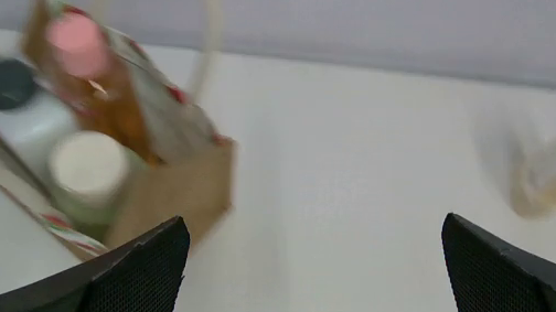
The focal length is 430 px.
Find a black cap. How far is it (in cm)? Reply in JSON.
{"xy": [4, 82], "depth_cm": 28.5}
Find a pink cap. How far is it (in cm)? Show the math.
Position in the image: (76, 38)
Endpoints: (65, 14), (92, 76)
Size in the image = √((92 - 65)² + (76 - 14)²) = 68 px
Actual size ≈ 4.4 cm
Depth = focal length · actual size / size in the image = 430 · 4.4 / 68 = 27.8 cm
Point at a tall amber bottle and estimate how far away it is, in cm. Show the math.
Position in the image: (93, 81)
Endpoints: (68, 102), (131, 81)
Size in the image = √((131 - 68)² + (102 - 81)²) = 66 px
Actual size ≈ 4.6 cm
Depth = focal length · actual size / size in the image = 430 · 4.6 / 66 = 30.0 cm
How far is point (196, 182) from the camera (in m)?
0.355
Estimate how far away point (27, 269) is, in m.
0.401
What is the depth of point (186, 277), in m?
0.432
